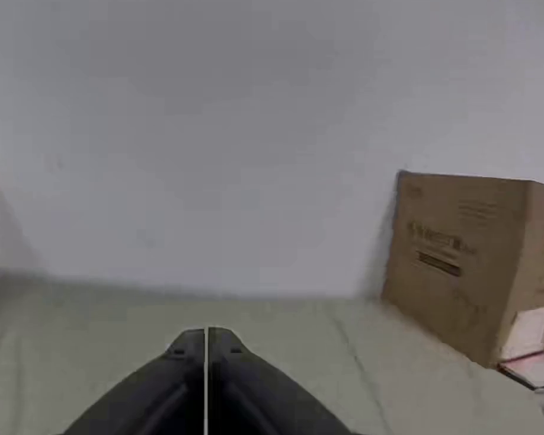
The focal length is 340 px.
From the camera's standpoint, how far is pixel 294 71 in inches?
43.90

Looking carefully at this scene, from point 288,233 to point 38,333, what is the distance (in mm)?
845

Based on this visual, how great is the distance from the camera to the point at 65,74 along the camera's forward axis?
0.90 metres

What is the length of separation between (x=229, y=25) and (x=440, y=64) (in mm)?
919

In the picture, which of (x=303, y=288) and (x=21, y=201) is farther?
(x=303, y=288)

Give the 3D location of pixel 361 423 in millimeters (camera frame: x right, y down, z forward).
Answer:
(182, 379, 549)

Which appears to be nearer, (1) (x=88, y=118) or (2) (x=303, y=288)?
(1) (x=88, y=118)

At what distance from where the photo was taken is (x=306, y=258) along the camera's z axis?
1.22 metres

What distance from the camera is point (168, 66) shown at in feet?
3.26

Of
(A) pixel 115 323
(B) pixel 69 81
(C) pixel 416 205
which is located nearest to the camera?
(A) pixel 115 323

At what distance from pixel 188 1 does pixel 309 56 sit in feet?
1.54

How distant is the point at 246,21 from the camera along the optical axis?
1042 millimetres

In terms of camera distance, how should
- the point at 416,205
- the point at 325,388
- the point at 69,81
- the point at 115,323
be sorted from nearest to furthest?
the point at 325,388
the point at 115,323
the point at 69,81
the point at 416,205

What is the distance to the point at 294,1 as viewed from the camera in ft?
3.53

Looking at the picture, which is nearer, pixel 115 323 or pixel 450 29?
pixel 115 323

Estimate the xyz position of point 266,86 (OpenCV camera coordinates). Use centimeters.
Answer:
(-0.7, -44.4, 109.6)

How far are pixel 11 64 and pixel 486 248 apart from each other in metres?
1.61

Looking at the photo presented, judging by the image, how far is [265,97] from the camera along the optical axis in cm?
110.1

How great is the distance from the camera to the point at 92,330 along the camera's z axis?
72.3 cm

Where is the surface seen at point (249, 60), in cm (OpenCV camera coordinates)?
(-6.3, -53.2, 106.6)

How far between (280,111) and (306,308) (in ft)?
2.21

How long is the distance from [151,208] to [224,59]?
1.836ft

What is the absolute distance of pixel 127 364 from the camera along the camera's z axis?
0.62 m
